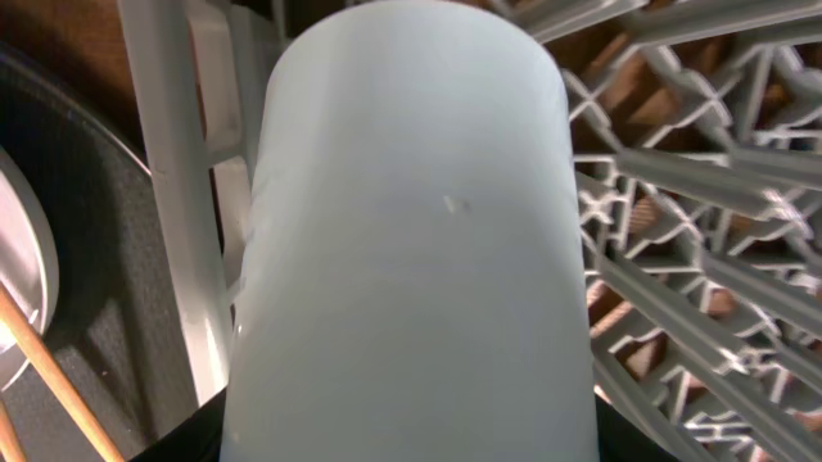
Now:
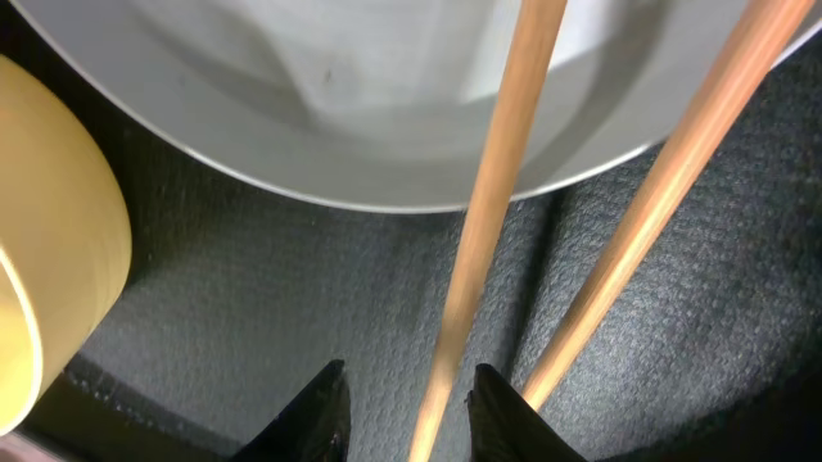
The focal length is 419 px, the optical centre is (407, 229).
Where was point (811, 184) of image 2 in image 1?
[163, 316]
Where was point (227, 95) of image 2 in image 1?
out of view
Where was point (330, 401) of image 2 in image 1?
on the gripper
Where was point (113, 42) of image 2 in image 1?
out of view
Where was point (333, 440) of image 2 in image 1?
on the gripper
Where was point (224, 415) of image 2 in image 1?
out of view
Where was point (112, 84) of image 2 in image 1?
out of view
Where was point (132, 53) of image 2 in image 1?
out of view
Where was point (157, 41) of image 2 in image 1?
out of view
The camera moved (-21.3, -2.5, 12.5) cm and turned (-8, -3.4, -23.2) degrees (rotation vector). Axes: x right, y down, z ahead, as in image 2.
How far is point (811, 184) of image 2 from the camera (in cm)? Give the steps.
In image 1: (163, 316)
Lens distortion: small
Corrected for the turn = (163, 316) rotated by (8, 3.4, 23.2) degrees = (193, 162)
Shift in x = 193 - 811 = -618 px
Pixels from centre = 193 - 407 = -214 px
Depth = (focal length · move right - pixels from centre · move ahead) / shift = (419 · (-21.3) - (-214) · 12.5) / (-618) = (-8924.7 - (-2675)) / (-618) = -6249.7 / (-618) = 10.1 cm
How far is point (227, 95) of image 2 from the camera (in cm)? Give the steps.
In image 1: out of view, so can't triangulate
Estimated depth ≈ 10.6 cm
